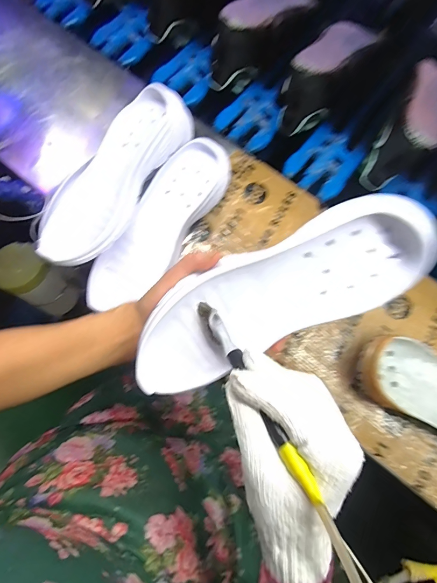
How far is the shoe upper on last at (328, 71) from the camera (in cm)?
50.4
